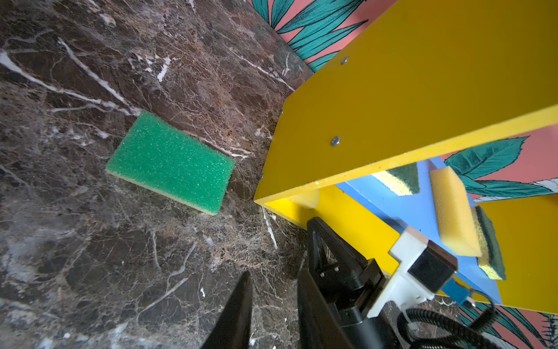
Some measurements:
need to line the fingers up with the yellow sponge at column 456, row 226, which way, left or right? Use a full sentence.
To reach the yellow sponge at column 456, row 226, the hand has to go right.
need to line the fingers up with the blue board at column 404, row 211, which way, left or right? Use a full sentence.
To reach the blue board at column 404, row 211, the hand has to go right.
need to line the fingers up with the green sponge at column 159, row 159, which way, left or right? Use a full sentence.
To reach the green sponge at column 159, row 159, the hand has to go left.
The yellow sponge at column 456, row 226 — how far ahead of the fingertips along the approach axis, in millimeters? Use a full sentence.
The approach-axis offset between the TCP and the yellow sponge at column 456, row 226 is 141 mm.
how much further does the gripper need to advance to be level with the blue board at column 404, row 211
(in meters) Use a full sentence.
Along the tool axis, the blue board at column 404, row 211 sits beyond the tool tip by 0.123 m.
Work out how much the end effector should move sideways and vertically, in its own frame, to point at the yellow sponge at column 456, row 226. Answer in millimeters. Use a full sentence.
To center the yellow sponge at column 456, row 226 on the tool axis, the gripper moves 252 mm to the right and 97 mm down.
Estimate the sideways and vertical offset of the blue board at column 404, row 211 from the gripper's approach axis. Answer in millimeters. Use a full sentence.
The sideways and vertical offset from the gripper's axis to the blue board at column 404, row 211 is 157 mm to the right and 59 mm down.
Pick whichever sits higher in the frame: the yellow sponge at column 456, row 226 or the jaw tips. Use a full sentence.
The yellow sponge at column 456, row 226 is higher in the frame.
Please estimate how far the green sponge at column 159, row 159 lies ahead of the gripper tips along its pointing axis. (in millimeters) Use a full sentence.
Only counting the approach direction, the green sponge at column 159, row 159 is forward of the fingertip plane by 128 mm.
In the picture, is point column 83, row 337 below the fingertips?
Yes.
